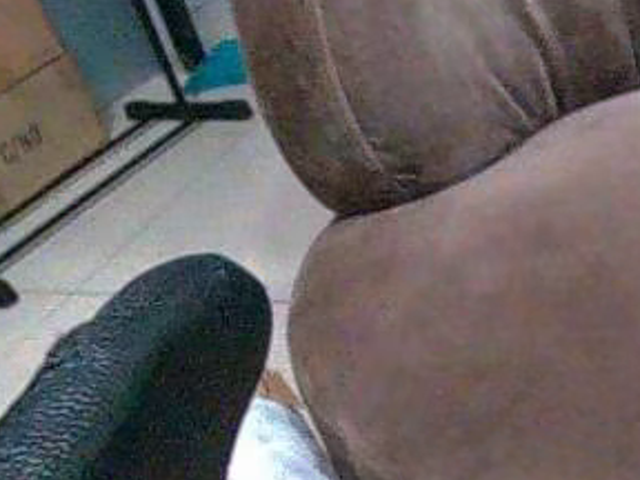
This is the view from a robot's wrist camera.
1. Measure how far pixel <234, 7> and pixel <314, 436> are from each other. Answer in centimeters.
approx. 32 cm
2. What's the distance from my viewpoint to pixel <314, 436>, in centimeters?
approx. 59 cm
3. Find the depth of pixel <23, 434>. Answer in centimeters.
approx. 7 cm
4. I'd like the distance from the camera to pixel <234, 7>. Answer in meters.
approx. 0.69 m
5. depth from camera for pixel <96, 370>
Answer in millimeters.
approx. 76 mm
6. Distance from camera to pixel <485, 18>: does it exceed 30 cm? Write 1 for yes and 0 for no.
1
